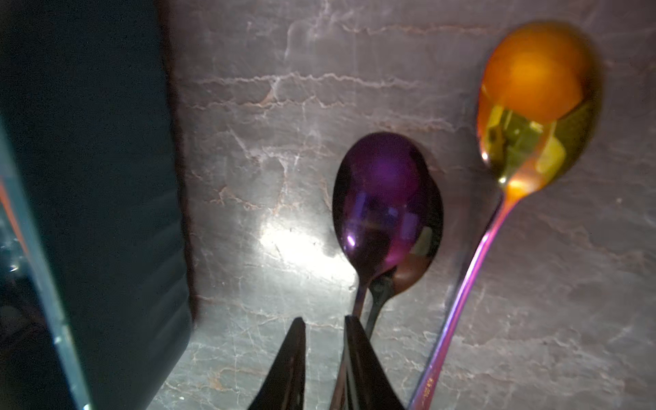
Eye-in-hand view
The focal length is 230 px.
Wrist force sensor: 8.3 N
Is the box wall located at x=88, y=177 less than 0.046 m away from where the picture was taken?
no
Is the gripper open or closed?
Partly open
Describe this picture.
Shiny spoons in purple, dark and gold tones lie on a grey veined surface beside a dark panel, with black gripper fingers at the bottom edge.
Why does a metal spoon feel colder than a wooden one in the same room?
Metal conducts heat away from your hand faster than wood does.
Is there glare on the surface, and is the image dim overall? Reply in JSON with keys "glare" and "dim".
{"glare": true, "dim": true}
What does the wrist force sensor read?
The wrist force sensor reads 8.3 N.
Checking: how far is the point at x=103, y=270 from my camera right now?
The camera is 0.076 m from the point at x=103, y=270.
